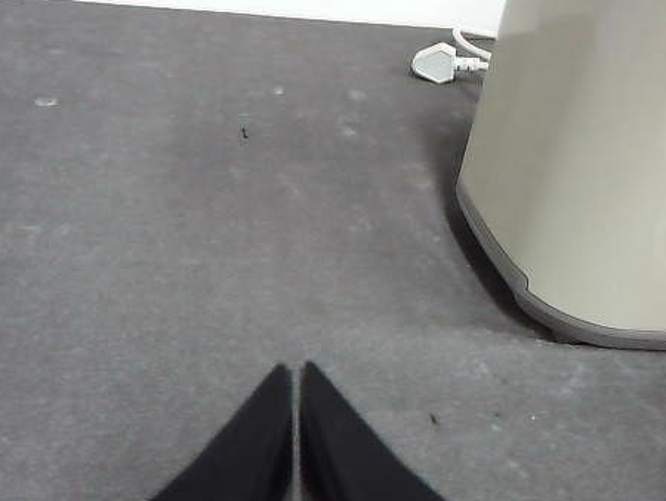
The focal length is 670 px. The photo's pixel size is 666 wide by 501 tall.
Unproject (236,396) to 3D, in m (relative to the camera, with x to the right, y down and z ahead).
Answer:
(-0.040, 0.060, 0.276)

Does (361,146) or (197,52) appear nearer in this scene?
(361,146)

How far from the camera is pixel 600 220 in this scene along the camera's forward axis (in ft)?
0.93

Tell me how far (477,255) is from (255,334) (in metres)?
0.14

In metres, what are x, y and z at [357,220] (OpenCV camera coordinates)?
(0.014, -0.018, 0.396)

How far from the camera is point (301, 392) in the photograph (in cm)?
28.3

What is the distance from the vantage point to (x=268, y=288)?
0.34 m

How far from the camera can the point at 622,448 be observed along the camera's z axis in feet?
0.93

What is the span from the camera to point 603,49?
25.8 cm

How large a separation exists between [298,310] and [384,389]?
5.9 cm

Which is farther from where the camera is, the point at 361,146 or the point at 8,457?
the point at 361,146

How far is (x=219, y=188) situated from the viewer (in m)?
0.41

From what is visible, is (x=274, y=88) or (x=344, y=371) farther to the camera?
(x=274, y=88)

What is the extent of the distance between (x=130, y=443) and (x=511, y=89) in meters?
0.23

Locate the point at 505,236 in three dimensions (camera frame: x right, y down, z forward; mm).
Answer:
(84, -7, 333)

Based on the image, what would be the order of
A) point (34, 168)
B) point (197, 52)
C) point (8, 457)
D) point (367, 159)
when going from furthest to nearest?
1. point (197, 52)
2. point (367, 159)
3. point (34, 168)
4. point (8, 457)

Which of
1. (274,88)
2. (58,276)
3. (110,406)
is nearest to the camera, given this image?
(110,406)

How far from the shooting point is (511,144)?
32.5cm

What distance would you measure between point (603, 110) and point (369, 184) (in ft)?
0.61

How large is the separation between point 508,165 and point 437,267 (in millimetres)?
70

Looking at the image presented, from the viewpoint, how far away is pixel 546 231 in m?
0.30

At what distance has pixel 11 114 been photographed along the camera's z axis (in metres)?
0.45

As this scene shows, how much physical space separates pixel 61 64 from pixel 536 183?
0.40m
